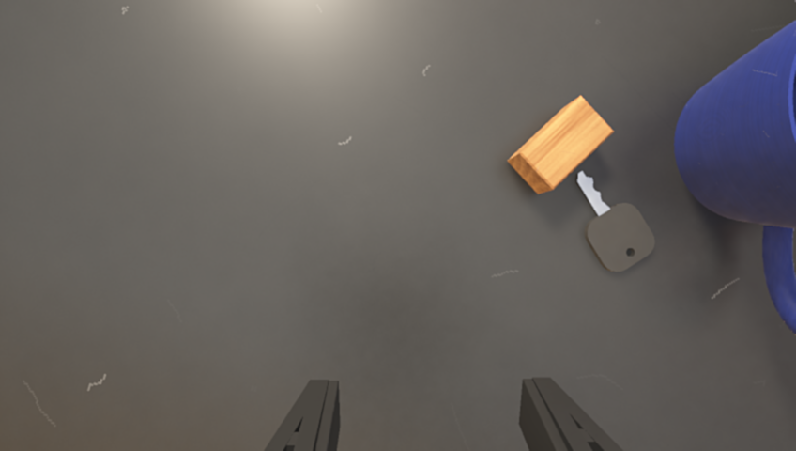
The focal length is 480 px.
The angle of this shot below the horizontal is 87 degrees.
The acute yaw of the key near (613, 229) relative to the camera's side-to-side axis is 58 degrees.
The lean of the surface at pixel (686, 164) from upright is 9 degrees.
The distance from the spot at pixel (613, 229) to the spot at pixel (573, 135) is 0.047 m.
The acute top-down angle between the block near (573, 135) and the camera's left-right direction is 43 degrees.
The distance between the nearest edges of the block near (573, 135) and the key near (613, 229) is 0.005 m.
